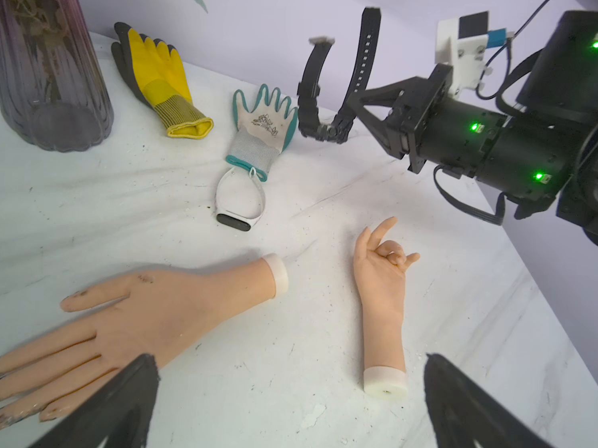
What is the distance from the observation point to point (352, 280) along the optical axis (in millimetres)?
402

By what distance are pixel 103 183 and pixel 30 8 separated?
160 mm

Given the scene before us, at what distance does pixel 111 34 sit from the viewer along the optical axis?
18.22 inches

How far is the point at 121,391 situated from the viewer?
2.99 inches

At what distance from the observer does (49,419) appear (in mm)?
203

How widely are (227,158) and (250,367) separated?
269 millimetres

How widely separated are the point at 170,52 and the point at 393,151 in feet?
1.371

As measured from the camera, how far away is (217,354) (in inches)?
11.09

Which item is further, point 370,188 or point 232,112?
point 370,188

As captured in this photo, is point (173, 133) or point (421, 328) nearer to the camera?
point (173, 133)

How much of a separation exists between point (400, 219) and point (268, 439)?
1.315 feet

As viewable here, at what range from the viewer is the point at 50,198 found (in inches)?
11.21

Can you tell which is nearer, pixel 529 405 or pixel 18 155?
pixel 18 155

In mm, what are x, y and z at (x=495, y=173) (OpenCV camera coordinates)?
(167, -40, 232)

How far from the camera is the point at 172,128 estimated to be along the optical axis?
0.365 meters

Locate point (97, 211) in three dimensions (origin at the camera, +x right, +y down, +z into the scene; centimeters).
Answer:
(-22.7, -1.4, 29.9)

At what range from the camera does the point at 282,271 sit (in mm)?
318

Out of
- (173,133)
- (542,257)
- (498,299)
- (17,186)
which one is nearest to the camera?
(17,186)

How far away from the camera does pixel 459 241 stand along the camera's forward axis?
0.574 metres

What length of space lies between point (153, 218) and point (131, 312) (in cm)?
11.4

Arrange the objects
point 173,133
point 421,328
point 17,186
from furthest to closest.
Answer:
point 421,328 > point 173,133 > point 17,186

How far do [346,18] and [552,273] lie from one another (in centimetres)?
69.3

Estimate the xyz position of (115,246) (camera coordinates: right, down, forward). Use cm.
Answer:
(-20.0, 2.3, 28.9)
